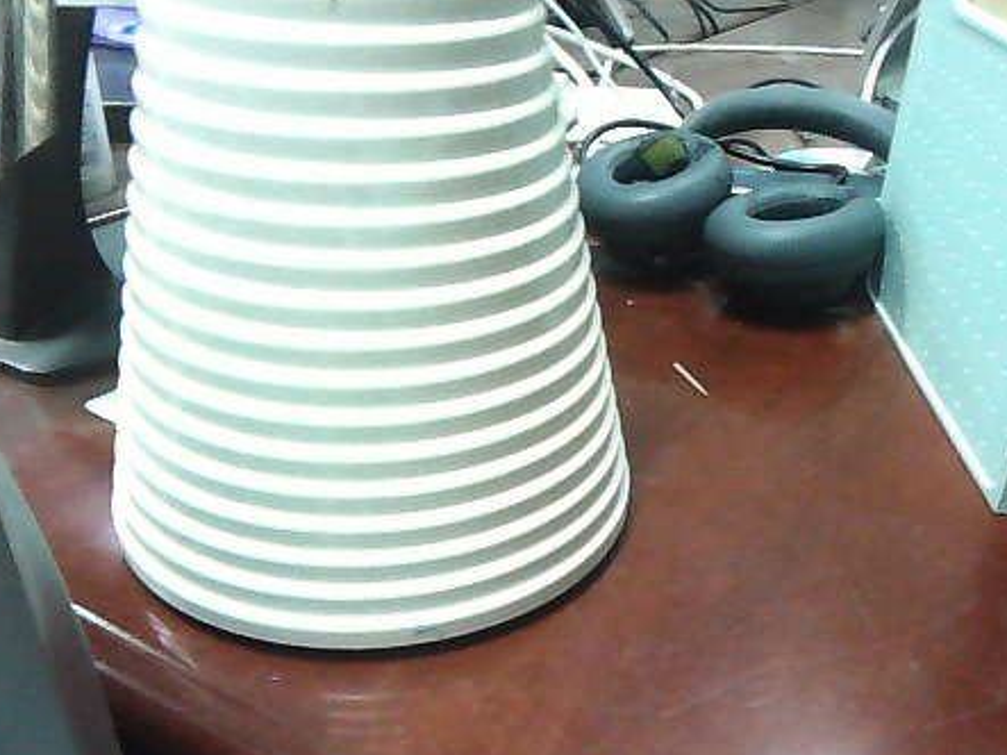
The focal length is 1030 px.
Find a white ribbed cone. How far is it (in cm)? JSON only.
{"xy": [369, 292], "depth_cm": 26.3}
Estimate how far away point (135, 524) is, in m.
0.32
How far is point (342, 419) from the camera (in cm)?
27.4
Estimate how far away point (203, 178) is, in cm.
25.8
